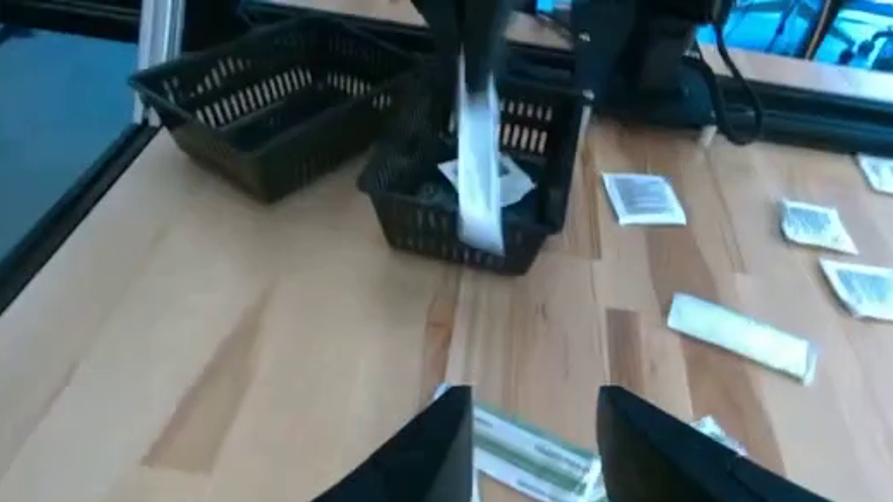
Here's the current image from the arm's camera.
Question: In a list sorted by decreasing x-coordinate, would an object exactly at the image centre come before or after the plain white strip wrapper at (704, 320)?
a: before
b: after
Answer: b

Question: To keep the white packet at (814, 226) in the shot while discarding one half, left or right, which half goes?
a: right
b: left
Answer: b

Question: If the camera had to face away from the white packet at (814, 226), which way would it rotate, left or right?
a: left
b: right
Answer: a

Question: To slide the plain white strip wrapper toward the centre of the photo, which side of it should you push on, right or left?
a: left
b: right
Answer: b

